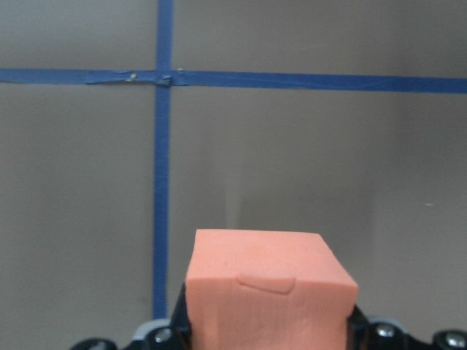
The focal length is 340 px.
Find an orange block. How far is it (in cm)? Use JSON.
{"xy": [266, 289], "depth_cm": 11.7}
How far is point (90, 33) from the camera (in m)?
0.219
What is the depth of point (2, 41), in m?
0.220
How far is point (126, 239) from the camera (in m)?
0.223
